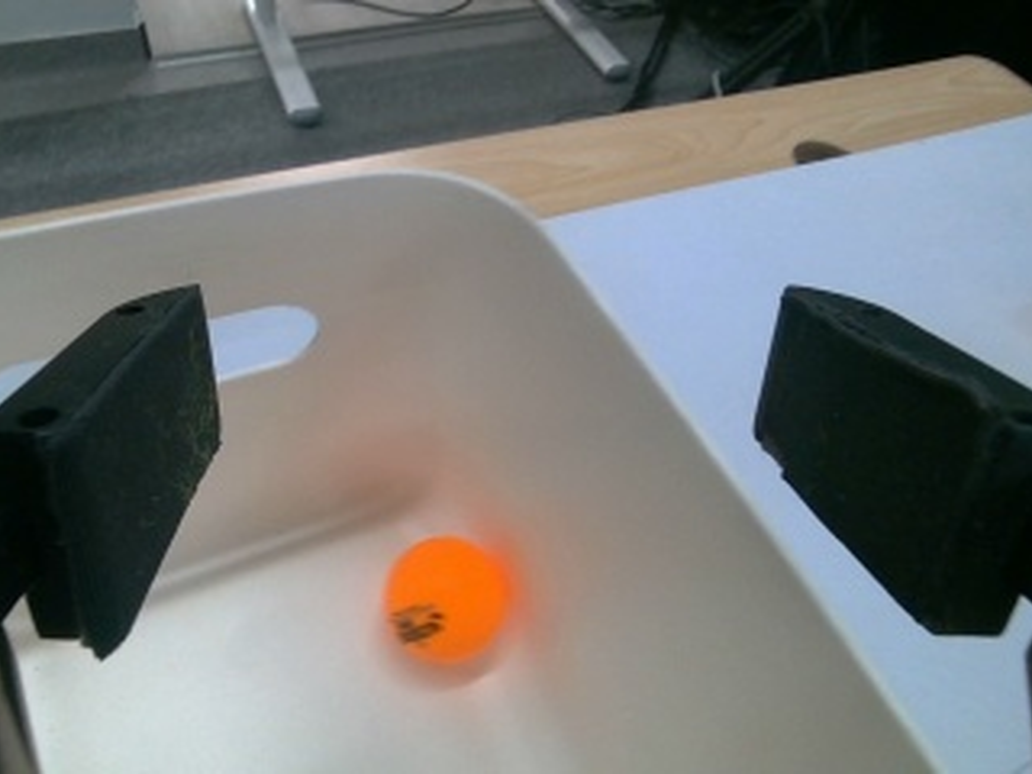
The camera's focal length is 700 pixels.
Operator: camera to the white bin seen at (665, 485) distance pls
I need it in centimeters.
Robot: 14.1 cm
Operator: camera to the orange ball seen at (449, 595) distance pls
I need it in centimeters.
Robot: 22.6 cm
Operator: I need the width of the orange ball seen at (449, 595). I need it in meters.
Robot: 0.039 m
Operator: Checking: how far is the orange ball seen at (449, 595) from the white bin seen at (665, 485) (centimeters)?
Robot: 10.7 cm
